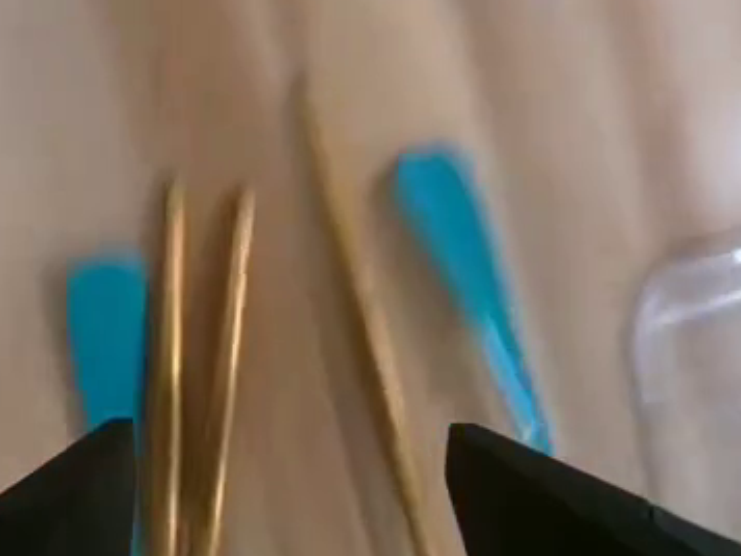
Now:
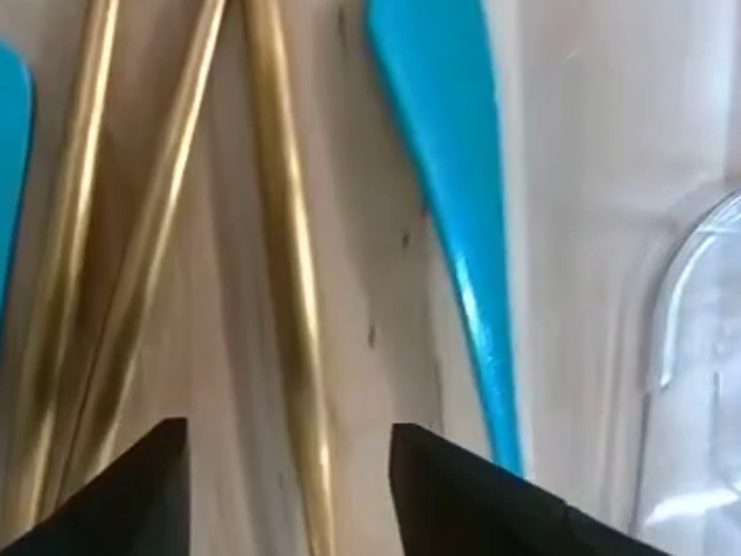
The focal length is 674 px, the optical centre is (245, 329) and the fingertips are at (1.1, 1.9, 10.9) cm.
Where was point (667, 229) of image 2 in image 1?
[624, 293]
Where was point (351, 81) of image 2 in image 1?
[390, 228]
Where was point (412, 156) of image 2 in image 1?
[433, 262]
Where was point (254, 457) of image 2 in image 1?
[368, 507]
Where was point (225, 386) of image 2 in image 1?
[342, 464]
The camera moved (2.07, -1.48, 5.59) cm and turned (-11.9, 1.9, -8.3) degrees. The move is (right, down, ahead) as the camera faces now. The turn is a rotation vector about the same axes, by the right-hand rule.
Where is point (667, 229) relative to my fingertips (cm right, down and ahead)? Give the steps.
Same point in image 1: (624, 293)
Lens distortion: small
With the camera's turn undone = (624, 293) rotated by (11.9, -1.9, 8.3) degrees = (615, 206)
Shift in x = 615 − 667 = -52 px
Pixels from centre = 615 − 245 = 370 px
Depth = (focal length × move right − pixels from centre × move ahead) / shift = (674 × 2.07 − 370 × 5.59) / (-52) = (1395.18 − 2068.3) / (-52) = -673.12 / (-52) = 12.9 cm
Right of the camera = (x − centre x) × depth / focal length = (667 − 245) × 12.9 / 674 = 8.1 cm
Down from the camera = (y − centre y) × depth / focal length = (229 − 329) × 12.9 / 674 = -1.9 cm
Offset = (right, down, depth) − fingertips = (8.1, -1.9, 12.9) − (1.1, 1.9, 10.9) = (7.0, -3.8, 2.0) cm
Between the fingers? no
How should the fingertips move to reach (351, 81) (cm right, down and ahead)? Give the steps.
Same point in image 1: (390, 228)
Lens distortion: small
With the camera's turn undone = (390, 228) rotated by (11.9, -1.9, 8.3) degrees = (398, 102)
Shift in x = 398 − 351 = 47 px
Pixels from centre = 398 − 245 = 153 px
Depth = (focal length × move right − pixels from centre × move ahead) / shift = (674 × 2.07 − 153 × 5.59) / 47 = (1395.18 − 855.27) / 47 = 539.91 / 47 = 11.5 cm
Right of the camera = (x − centre x) × depth / focal length = (351 − 245) × 11.5 / 674 = 1.8 cm
Down from the camera = (y − centre y) × depth / focal length = (81 − 329) × 11.5 / 674 = -4.2 cm
Offset = (right, down, depth) − fingertips = (1.8, -4.2, 11.5) − (1.1, 1.9, 10.9) = (0.7, -6.1, 0.6) cm
Between the fingers? no
